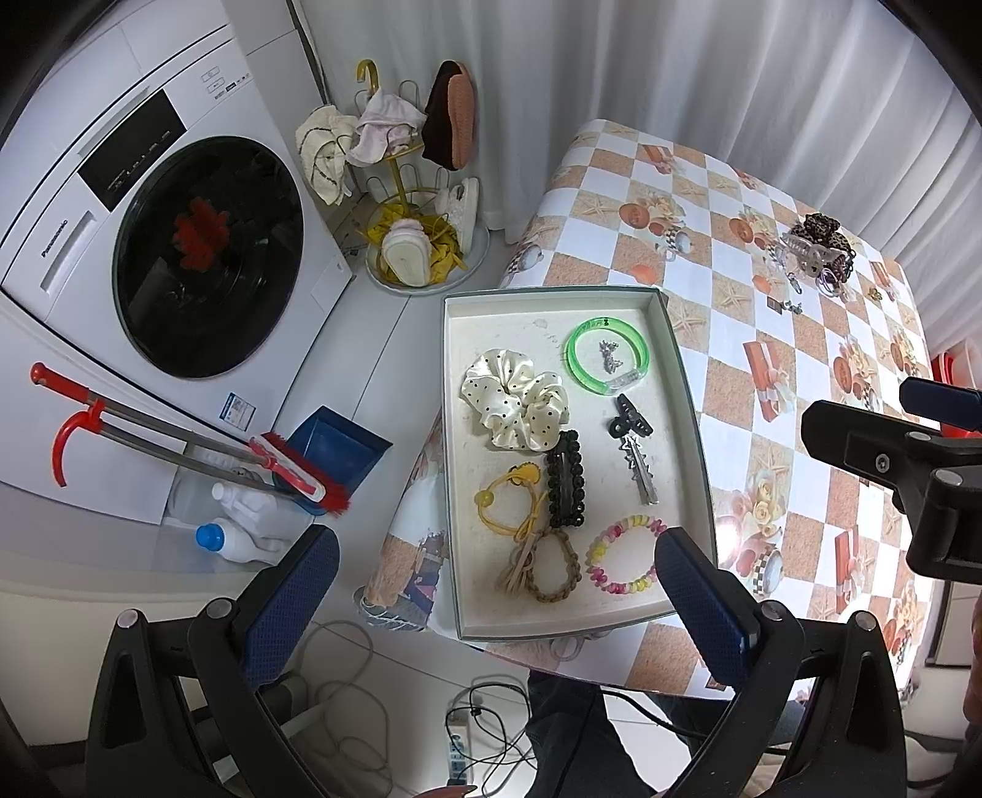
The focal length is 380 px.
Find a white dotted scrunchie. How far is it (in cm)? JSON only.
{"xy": [523, 406], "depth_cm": 29.8}
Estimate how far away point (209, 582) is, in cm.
50.1
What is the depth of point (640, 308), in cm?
36.3
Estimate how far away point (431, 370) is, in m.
0.992
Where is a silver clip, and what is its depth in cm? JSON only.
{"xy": [629, 444], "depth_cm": 31.6}
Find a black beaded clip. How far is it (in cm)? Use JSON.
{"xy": [564, 461], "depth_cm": 30.6}
